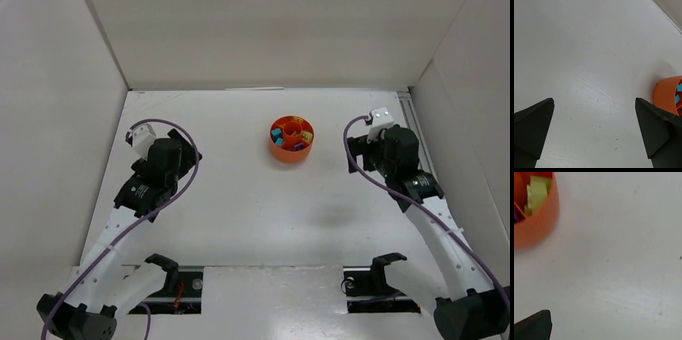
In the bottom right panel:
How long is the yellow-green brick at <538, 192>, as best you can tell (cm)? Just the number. 4.6
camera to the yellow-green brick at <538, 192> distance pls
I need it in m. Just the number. 0.288
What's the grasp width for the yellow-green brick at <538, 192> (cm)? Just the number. 2.3
